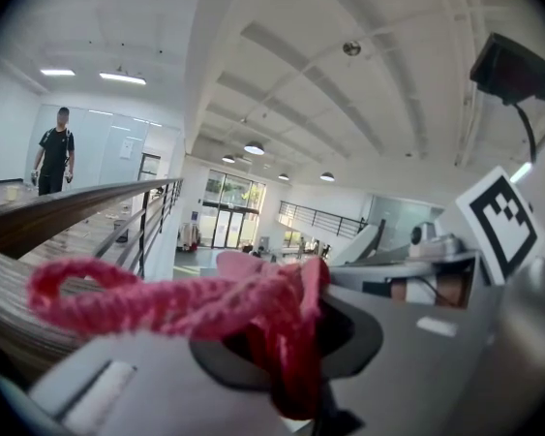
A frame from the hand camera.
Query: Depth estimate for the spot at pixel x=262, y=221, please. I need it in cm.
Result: 784.3 cm.
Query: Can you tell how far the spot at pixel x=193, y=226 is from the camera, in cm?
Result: 644.6 cm.
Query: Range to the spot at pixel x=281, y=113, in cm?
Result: 338.1 cm.
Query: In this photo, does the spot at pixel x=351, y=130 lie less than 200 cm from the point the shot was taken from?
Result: No.
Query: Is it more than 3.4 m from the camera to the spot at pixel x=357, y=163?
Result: Yes.
